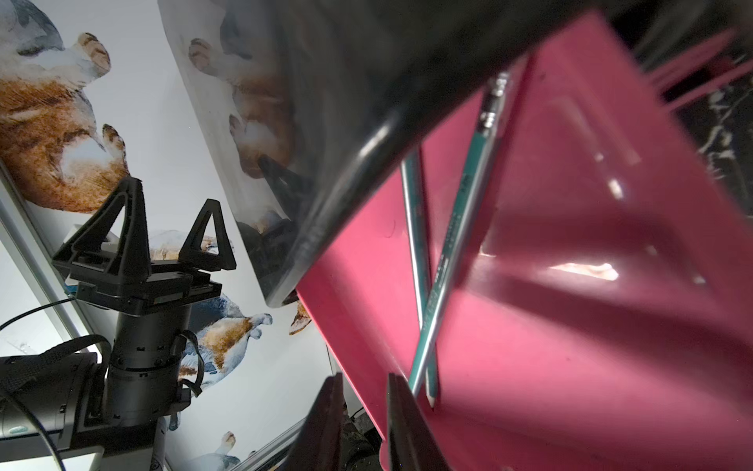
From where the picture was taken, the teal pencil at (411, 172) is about 4 inches away.
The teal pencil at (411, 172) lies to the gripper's right.
